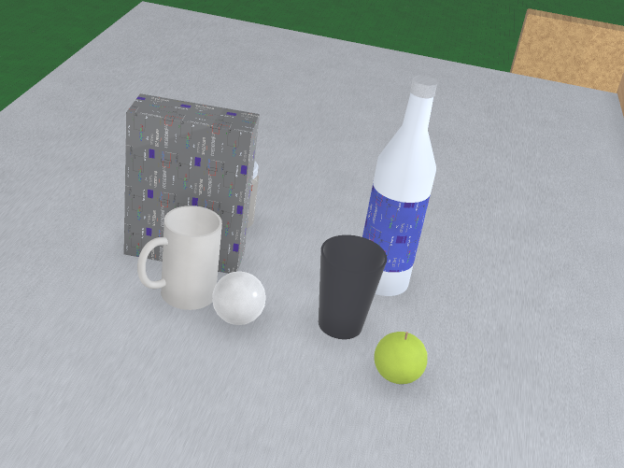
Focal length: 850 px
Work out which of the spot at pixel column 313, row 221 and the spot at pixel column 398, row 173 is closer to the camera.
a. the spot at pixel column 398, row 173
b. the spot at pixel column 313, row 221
a

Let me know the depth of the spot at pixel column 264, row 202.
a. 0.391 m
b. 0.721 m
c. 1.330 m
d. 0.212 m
c

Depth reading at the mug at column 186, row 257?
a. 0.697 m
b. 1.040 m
b

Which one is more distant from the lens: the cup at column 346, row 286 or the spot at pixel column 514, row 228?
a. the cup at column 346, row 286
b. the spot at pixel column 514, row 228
b

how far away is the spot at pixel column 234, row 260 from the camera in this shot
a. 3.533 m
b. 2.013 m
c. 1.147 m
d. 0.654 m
c

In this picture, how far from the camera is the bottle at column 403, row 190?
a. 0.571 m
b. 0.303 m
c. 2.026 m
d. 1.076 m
d

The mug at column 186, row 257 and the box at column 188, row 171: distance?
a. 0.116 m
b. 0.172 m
a

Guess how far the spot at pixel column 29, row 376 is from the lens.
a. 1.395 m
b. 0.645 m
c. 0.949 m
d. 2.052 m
c

